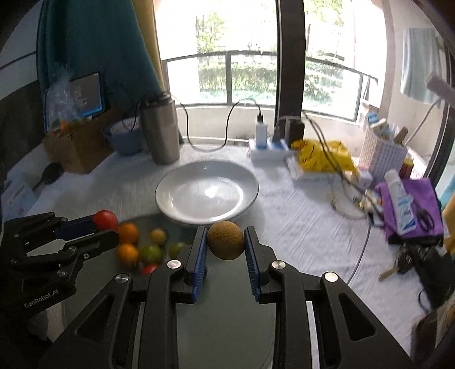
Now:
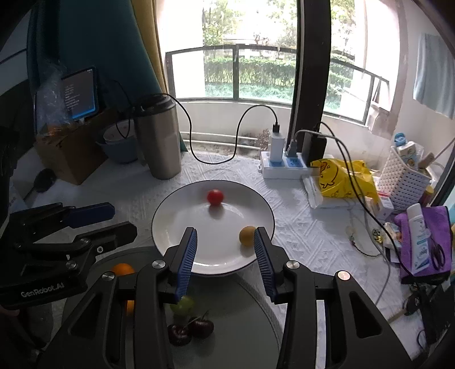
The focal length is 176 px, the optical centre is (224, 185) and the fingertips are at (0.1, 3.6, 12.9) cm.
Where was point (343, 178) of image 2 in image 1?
[318, 151]
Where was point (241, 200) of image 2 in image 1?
[231, 174]
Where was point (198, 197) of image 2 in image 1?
[195, 174]
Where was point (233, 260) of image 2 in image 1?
[224, 213]
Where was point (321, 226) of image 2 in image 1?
[303, 194]
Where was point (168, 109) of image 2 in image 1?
[169, 103]
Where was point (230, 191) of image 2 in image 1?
[221, 169]
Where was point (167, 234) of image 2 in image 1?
[169, 201]
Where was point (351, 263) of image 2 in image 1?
[334, 223]
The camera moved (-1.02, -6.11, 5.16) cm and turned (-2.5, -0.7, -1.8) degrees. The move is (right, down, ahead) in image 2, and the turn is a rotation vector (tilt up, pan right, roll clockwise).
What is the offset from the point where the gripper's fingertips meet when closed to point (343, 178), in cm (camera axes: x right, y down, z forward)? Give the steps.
Match in image 1: (318, 151)
Lens distortion: too large to triangulate
Estimated depth ≈ 25.1 cm
Right of the camera ≈ 20.2 cm
Down from the camera ≈ -1.3 cm
Offset = (right, down, depth) − fingertips = (20.2, -1.3, 25.1) − (0.1, 3.6, 12.9) = (20.1, -4.9, 12.2) cm
If I closed now, would that point be between the fingertips? no
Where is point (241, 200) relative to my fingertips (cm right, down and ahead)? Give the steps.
Match in image 1: (231, 174)
Lens distortion: small
With the camera's turn undone = (231, 174) rotated by (2.5, 0.7, 1.8) degrees = (234, 167)
Disparity in y = 167 − 200 = -33 px
Pixels from centre = 167 − 185 = -18 px
Depth = (focal length × move down − pixels from centre × move ahead) ÷ disparity = (176 × (-6.11) − (-18) × 5.16) ÷ (-33) = (-1075.36 − (-92.88)) ÷ (-33) = -982.48 ÷ (-33) = 29.8 cm
Right of the camera = (x − centre x) × depth ÷ focal length = (241 − 224) × 29.8 ÷ 176 = 2.9 cm
Down from the camera = (y − centre y) × depth ÷ focal length = (200 − 185) × 29.8 ÷ 176 = 2.5 cm
Offset = (right, down, depth) − fingertips = (2.9, 2.5, 29.8) − (0.1, 3.6, 12.9) = (2.8, -1.1, 16.9) cm
If I closed now, would that point be between the fingertips? no
